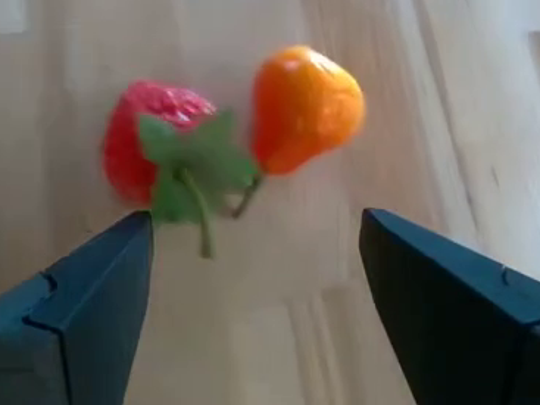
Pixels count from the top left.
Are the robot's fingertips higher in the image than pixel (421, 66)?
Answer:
no
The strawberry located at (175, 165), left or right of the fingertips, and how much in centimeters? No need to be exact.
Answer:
2 cm to the left
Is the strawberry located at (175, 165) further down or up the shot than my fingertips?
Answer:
up
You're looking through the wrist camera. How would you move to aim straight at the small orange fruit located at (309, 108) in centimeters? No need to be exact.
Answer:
1 cm to the right, then 2 cm up
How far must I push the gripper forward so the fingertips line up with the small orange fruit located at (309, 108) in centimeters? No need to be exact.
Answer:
about 2 cm
